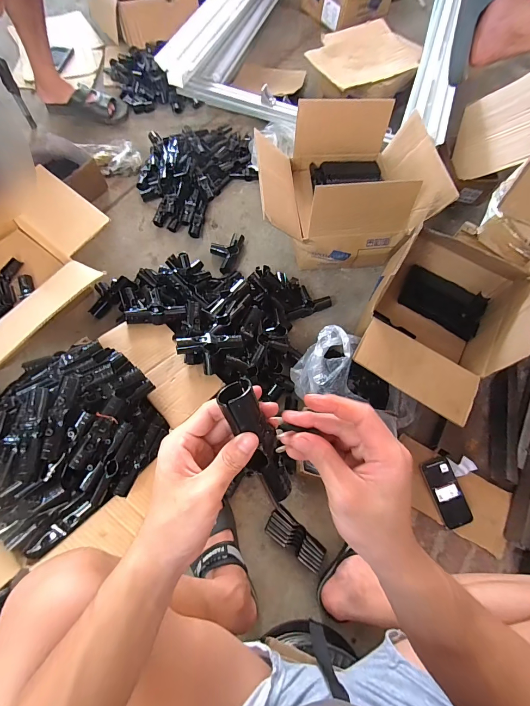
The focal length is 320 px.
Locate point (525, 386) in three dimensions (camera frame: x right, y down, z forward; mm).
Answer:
(698, 91, 865)

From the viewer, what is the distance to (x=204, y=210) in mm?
1028

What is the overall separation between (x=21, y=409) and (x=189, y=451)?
1.399 ft

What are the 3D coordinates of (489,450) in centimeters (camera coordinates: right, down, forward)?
(54.8, 23.7, 78.8)

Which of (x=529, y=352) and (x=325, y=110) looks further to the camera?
(x=325, y=110)

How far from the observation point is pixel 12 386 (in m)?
0.612

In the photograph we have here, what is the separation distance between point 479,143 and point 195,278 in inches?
40.26

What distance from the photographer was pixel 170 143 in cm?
107.4

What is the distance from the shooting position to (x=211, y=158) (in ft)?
3.491

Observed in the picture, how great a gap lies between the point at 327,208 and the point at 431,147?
0.321 meters

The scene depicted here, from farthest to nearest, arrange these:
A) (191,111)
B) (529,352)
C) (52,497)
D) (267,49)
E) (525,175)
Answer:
1. (267,49)
2. (191,111)
3. (525,175)
4. (529,352)
5. (52,497)

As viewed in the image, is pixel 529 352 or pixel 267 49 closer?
pixel 529 352

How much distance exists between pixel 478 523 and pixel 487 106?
1256mm

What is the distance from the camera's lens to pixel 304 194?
0.990 meters

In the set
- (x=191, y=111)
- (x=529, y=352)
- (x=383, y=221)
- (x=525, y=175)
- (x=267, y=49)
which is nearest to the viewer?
(x=529, y=352)

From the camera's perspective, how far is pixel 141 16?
1280 mm

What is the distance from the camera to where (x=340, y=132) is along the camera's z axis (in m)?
0.959

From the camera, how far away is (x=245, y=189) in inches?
42.96

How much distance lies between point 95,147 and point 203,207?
0.440 metres

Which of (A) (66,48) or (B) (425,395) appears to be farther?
(A) (66,48)

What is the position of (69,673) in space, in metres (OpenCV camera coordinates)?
(-0.137, 0.225, 0.227)

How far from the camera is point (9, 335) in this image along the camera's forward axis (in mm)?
624

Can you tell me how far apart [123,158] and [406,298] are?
1028 mm
